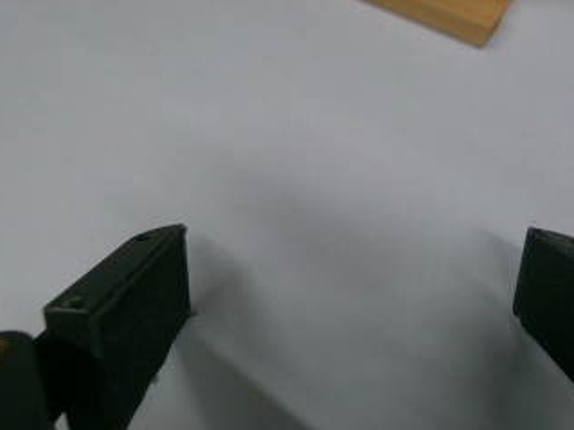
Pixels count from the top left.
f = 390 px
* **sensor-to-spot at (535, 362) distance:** 84 mm.
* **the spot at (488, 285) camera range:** 105 mm.
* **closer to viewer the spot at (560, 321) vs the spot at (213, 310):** The spot at (560, 321).
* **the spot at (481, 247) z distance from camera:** 110 mm.
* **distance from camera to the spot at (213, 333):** 103 mm.
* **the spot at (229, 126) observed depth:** 137 mm.
